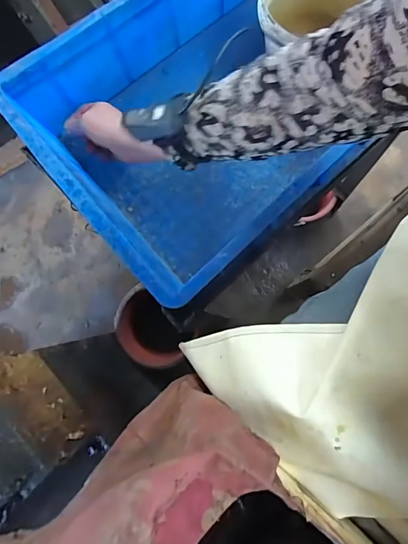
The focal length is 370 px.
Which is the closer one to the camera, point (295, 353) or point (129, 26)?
point (295, 353)

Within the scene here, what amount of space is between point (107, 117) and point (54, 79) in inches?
3.99

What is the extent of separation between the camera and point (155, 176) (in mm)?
556

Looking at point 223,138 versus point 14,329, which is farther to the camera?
point 14,329

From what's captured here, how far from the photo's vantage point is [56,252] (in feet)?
4.052

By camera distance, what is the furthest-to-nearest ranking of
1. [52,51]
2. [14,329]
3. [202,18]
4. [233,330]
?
[14,329] > [202,18] > [52,51] > [233,330]

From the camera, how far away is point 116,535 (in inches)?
11.08

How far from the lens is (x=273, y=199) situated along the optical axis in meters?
0.544

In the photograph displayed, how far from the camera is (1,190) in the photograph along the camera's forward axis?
4.198 ft

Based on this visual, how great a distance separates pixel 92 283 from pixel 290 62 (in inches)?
39.73

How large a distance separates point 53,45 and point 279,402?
18.17 inches

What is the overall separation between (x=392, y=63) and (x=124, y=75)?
0.456m

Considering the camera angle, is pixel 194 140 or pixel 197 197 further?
pixel 197 197

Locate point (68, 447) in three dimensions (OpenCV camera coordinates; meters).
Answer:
(-0.165, 0.213, 0.553)

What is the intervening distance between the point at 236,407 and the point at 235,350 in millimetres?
47

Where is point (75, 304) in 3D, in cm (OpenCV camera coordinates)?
(-37.6, 7.9, 122.2)

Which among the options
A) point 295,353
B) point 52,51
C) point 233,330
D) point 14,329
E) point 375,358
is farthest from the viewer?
point 14,329

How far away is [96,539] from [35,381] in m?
0.366

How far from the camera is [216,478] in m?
0.297

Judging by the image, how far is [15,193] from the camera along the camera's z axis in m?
1.266

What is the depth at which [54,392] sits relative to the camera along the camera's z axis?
2.044ft

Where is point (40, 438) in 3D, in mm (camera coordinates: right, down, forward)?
(-189, 188, 521)

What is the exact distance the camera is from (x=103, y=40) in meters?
0.460
